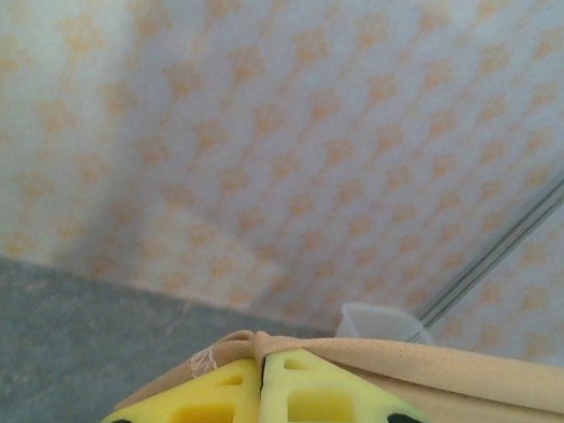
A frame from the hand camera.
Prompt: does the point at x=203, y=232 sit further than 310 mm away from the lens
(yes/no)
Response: yes

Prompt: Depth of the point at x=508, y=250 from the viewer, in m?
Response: I'd estimate 0.953 m.

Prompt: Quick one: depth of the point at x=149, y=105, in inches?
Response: It's about 23.5 in away.

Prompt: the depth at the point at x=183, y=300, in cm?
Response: 83.5 cm from the camera.

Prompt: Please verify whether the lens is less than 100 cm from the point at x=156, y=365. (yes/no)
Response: yes

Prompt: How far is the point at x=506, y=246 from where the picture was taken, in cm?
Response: Depth: 94.8 cm.

